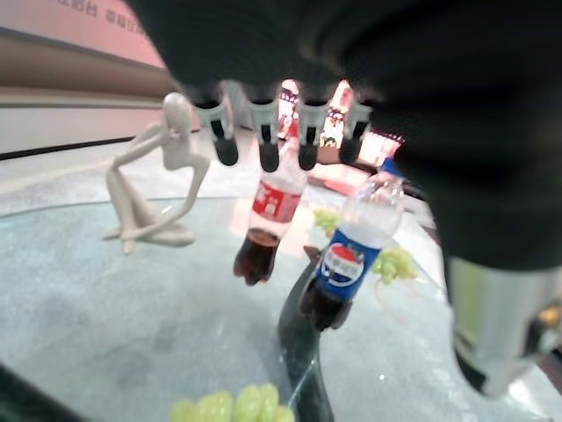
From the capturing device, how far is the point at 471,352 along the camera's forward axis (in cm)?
11.2

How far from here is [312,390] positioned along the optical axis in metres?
0.27

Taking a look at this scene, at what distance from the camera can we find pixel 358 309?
1.330 feet

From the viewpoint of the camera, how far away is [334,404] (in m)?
0.26

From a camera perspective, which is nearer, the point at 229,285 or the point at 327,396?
the point at 327,396

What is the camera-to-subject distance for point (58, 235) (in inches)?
13.09

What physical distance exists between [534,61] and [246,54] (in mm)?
56

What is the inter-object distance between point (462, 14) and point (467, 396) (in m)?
0.42

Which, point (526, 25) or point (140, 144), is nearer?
point (526, 25)

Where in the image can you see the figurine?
(153, 177)

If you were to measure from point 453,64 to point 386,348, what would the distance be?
37.9 cm

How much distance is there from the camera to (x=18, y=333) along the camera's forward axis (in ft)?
0.74

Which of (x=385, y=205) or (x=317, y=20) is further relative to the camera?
(x=385, y=205)

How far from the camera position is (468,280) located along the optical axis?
91mm

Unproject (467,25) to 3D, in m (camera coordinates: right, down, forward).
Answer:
(0.024, -0.027, 0.036)

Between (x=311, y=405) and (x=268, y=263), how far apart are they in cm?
16.7

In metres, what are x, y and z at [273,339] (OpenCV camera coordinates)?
(-0.016, 0.124, 0.307)

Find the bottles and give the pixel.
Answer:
(350, 256)

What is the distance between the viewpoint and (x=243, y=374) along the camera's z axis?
0.857 feet
